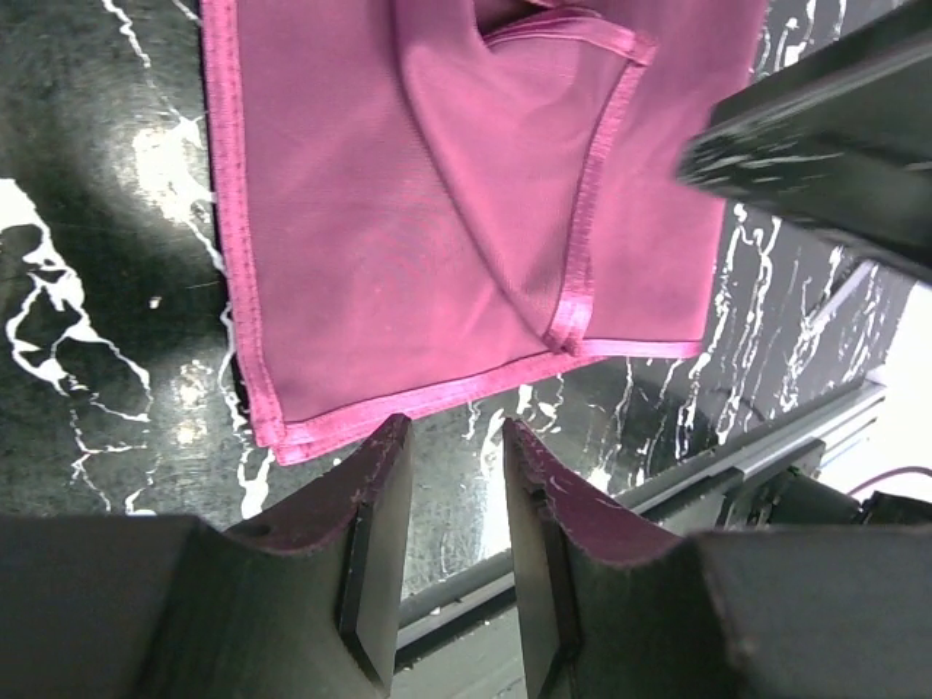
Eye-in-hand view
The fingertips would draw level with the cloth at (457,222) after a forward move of 8.7 centimeters.
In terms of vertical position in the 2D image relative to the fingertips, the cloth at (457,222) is further up.
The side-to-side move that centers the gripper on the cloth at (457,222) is 0.2 centimeters left.
